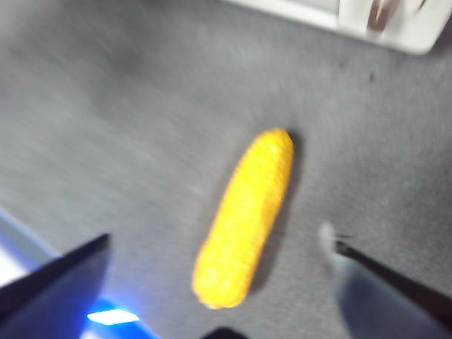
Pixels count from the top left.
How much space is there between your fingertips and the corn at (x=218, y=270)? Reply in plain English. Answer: The gap is 9.9 centimeters.
